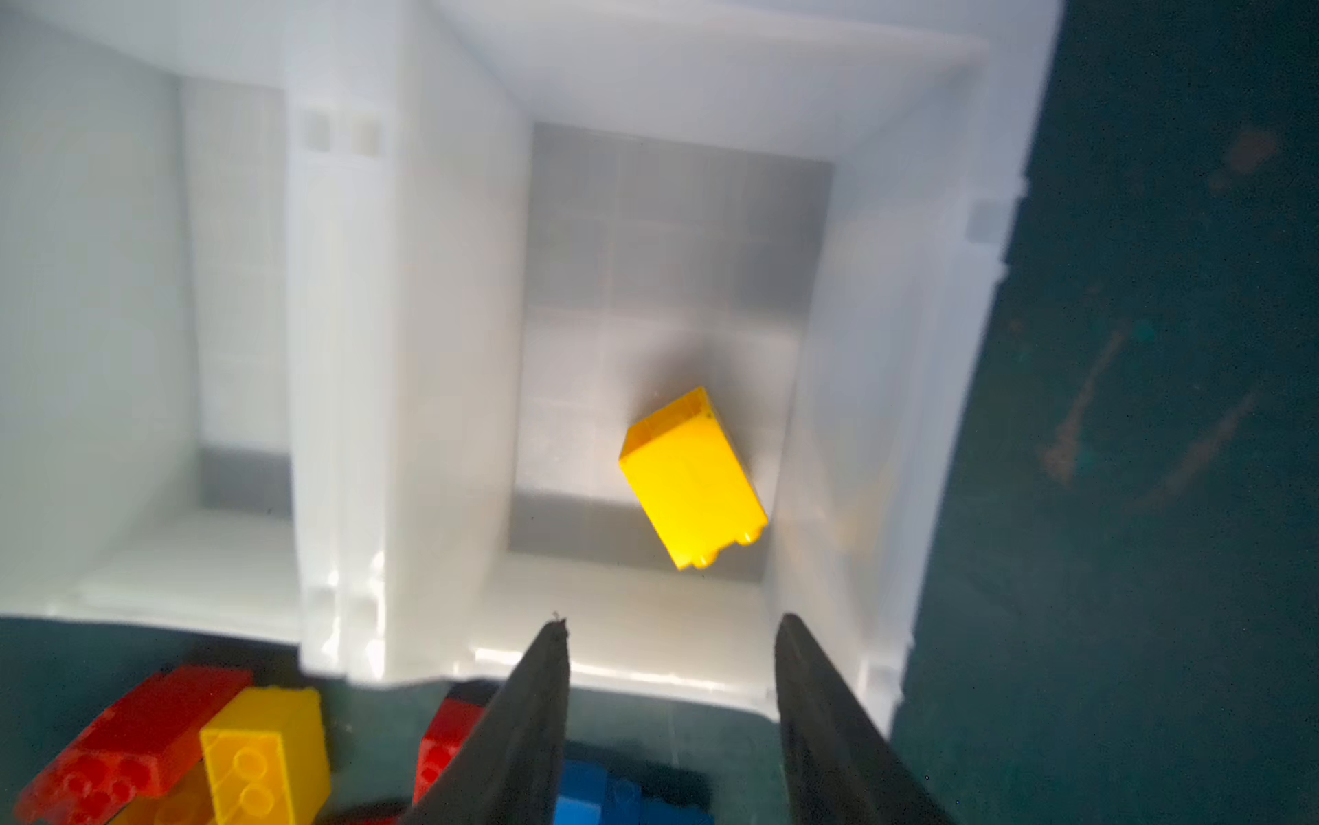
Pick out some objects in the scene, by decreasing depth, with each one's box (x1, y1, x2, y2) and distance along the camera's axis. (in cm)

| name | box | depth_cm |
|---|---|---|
| red toy brick | [413, 699, 484, 804] | 19.0 |
| yellow toy brick | [201, 688, 330, 825] | 18.2 |
| yellow toy brick | [619, 387, 767, 569] | 13.9 |
| white plastic bin | [0, 0, 1060, 728] | 9.1 |

